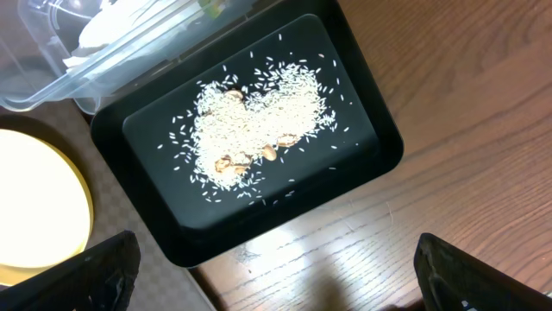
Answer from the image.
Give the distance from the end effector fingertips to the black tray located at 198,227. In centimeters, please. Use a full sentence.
Measured from the fingertips, the black tray located at 198,227 is 25.9cm away.
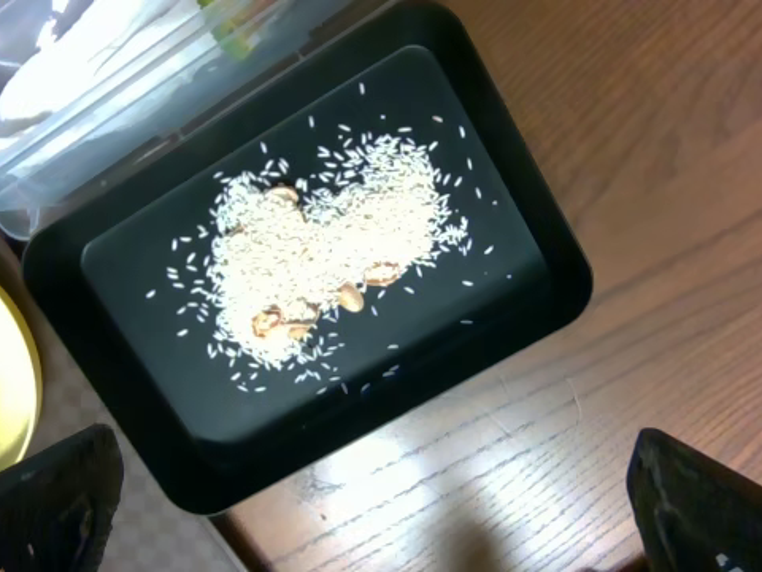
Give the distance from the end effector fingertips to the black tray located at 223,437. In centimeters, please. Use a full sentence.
Measured from the fingertips, the black tray located at 223,437 is 26.3cm away.
